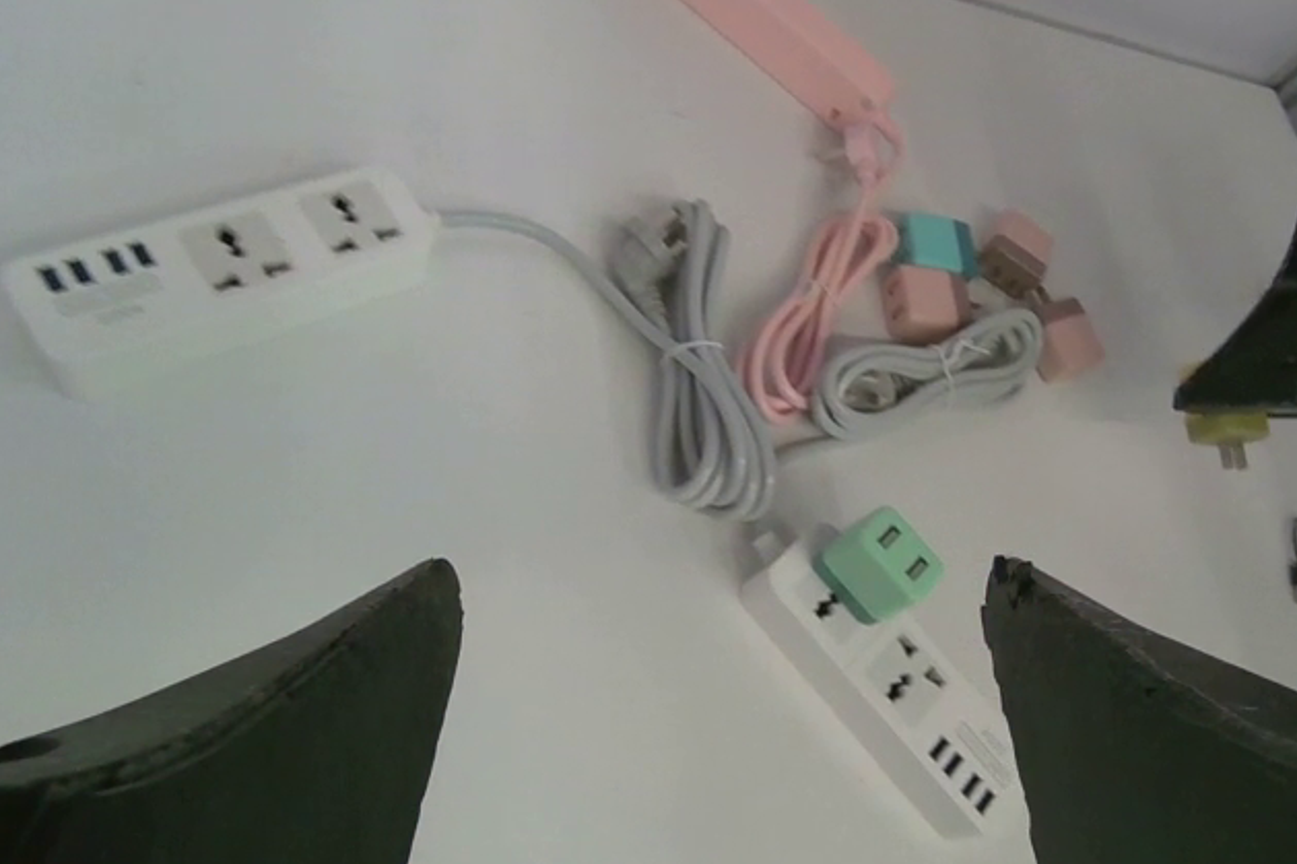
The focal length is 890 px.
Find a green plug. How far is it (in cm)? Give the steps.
Location: (881, 568)
Edge pixels: (842, 600), (918, 537)
Span in the image = sqrt((918 - 842)^2 + (600 - 537)^2) = 99 px
True span: about 4.4 cm
Distance from the camera = focal length * true span / span in the image = 890 * 4.4 / 99 = 39.6 cm
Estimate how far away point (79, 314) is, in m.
0.326
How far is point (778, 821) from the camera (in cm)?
38.7
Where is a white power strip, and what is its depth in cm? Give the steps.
Location: (139, 300)
Edge pixels: (207, 209), (247, 341)
Span in the image = sqrt((247 - 207)^2 + (341 - 209)^2) = 138 px
True span: about 5.6 cm
Distance from the camera = focal length * true span / span in the image = 890 * 5.6 / 138 = 36.1 cm
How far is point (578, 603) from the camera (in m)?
0.388
